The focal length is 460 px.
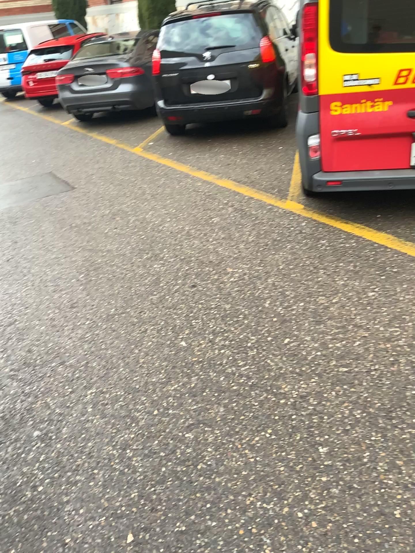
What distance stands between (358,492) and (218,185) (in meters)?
3.46

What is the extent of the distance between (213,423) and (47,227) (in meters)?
2.85

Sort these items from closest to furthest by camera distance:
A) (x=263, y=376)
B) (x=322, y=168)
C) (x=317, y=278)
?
1. (x=263, y=376)
2. (x=317, y=278)
3. (x=322, y=168)

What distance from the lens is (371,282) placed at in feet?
9.07

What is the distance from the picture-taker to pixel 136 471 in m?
1.79

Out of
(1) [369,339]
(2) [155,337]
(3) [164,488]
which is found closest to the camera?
(3) [164,488]

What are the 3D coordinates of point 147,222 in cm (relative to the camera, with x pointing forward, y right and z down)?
(402, -52, -42)

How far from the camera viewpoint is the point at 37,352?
8.34 feet

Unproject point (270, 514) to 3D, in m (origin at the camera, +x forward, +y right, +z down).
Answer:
(1.58, 0.22, 0.84)

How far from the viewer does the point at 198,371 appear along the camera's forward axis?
7.38ft

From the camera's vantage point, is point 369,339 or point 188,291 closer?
point 369,339

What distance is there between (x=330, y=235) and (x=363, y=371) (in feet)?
4.80

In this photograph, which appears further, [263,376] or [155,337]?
[155,337]

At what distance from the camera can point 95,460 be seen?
73.4 inches

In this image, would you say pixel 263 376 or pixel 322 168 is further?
pixel 322 168

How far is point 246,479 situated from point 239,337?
2.81 ft

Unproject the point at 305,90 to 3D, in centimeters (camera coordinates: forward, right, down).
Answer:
(311, 67, -122)

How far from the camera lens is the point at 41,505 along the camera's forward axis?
67.4 inches

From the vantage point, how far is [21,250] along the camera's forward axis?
3783mm

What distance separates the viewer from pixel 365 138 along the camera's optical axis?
3211 millimetres

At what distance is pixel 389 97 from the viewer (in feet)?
9.92

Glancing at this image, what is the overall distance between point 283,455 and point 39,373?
4.33 ft

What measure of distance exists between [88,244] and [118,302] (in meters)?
1.03
